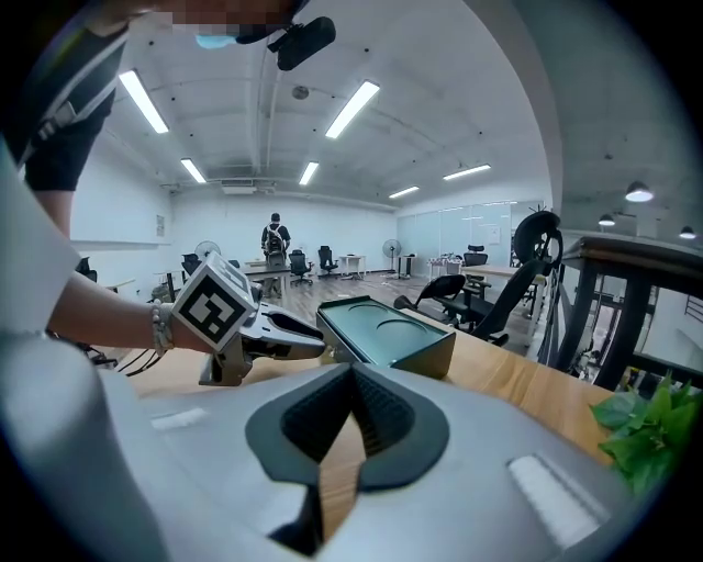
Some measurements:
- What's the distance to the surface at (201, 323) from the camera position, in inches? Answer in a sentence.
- The surface at (201, 323) is at a depth of 5.1 in.
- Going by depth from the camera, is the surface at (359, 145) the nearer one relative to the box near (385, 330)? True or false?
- False.
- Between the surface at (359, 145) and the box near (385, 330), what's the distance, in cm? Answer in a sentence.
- In the real scene, the surface at (359, 145) and the box near (385, 330) are separated by 496.5 cm, point to point.
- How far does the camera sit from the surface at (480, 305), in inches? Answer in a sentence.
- In this image, the depth of the surface at (480, 305) is roughly 55.9 in.
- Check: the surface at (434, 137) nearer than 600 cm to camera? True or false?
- True.
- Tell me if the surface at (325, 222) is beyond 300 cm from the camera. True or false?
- True.
